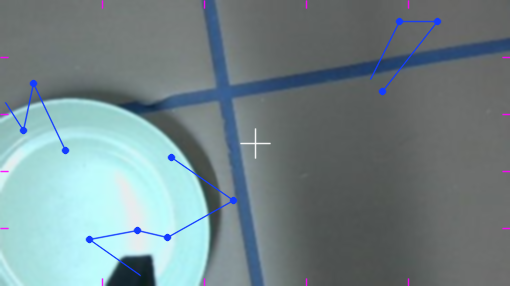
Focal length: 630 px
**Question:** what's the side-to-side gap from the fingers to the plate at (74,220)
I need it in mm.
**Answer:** Estimate: 183 mm left.

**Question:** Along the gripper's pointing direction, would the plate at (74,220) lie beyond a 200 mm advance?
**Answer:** Yes

